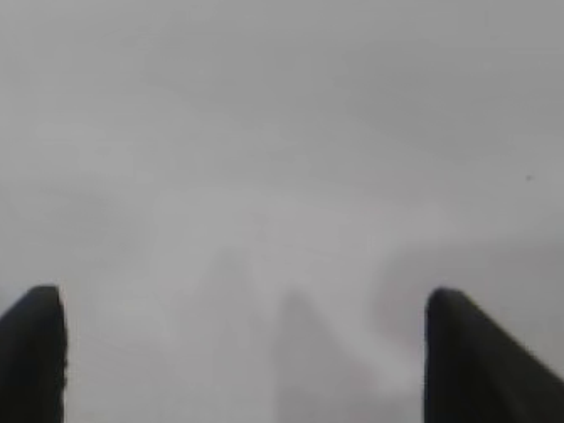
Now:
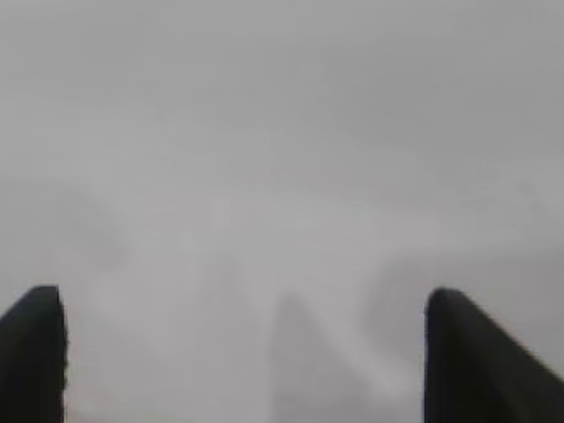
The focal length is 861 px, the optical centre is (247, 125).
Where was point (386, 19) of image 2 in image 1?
[386, 13]
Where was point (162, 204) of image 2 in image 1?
[164, 202]
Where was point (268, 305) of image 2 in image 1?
[272, 302]
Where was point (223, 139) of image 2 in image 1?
[224, 136]
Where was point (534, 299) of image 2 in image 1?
[538, 291]
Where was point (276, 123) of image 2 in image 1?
[278, 120]
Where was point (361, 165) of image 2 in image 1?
[362, 161]
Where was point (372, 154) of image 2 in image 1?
[374, 149]
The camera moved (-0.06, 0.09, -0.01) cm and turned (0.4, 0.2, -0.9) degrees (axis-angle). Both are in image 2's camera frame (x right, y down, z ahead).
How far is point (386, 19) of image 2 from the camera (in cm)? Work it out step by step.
Same point in image 1: (386, 13)
Lens distortion: small
With the camera's turn undone = (386, 13) rotated by (-0.4, -0.2, 0.9) degrees = (384, 21)
Parallax in x = 384 - 386 = -2 px, too small to triangulate
Depth ≈ 29.0 cm
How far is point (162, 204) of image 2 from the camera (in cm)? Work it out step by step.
Same point in image 1: (164, 202)
Lens distortion: small
With the camera's turn undone = (164, 202) rotated by (-0.4, -0.2, 0.9) degrees = (160, 207)
Parallax in y = 207 - 204 = 3 px, too small to triangulate
Depth ≈ 29.2 cm
